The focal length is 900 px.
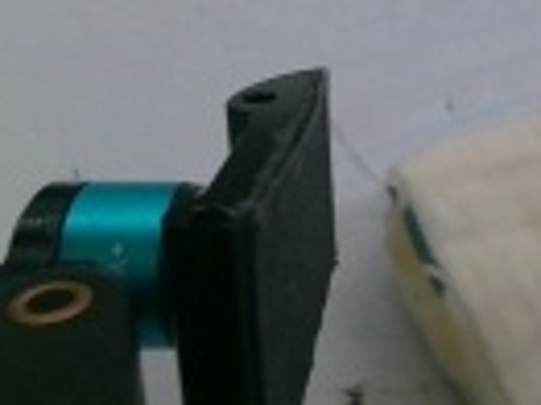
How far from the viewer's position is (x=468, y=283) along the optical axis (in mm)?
144

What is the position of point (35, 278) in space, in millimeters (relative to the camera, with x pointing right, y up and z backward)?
(-18, -6, -76)

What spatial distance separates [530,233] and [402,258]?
2.3 cm

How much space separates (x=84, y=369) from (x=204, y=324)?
1.3 centimetres

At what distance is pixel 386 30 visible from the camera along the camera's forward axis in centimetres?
17.5

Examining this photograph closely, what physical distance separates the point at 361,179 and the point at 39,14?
6.9 centimetres

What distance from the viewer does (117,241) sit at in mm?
82

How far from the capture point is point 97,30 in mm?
174

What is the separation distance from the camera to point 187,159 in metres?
0.16

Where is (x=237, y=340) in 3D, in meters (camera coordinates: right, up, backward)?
(-0.002, -0.011, -0.075)

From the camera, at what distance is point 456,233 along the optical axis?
149 millimetres

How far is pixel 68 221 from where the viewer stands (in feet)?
0.27

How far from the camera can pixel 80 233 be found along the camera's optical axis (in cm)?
8.2

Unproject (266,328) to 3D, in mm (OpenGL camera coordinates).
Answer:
(0, -10, -77)

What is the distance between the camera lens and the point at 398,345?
0.453ft
